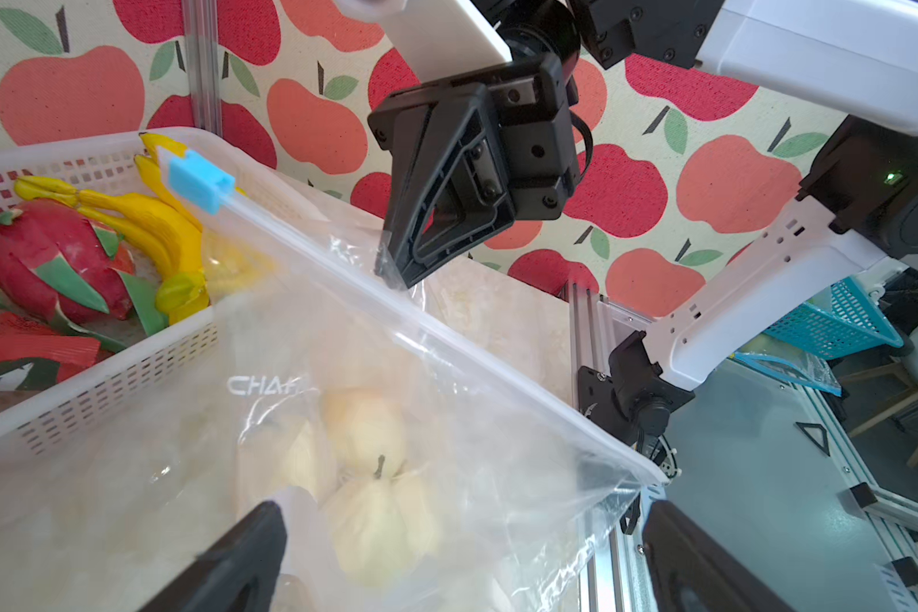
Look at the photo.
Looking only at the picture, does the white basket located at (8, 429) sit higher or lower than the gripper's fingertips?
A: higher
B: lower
A
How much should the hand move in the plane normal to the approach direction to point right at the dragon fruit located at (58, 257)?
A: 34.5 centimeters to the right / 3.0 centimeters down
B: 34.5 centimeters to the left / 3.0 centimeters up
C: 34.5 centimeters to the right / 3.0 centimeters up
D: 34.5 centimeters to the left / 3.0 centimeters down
D
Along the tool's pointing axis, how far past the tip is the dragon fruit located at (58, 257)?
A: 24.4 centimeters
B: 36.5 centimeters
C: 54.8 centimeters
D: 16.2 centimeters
A
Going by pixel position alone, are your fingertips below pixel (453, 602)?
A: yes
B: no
B
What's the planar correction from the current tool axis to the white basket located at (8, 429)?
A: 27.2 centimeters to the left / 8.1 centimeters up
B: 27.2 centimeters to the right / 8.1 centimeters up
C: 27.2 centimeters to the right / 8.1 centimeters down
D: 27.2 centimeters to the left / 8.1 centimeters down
D
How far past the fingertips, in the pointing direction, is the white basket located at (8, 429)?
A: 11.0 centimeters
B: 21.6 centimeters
A
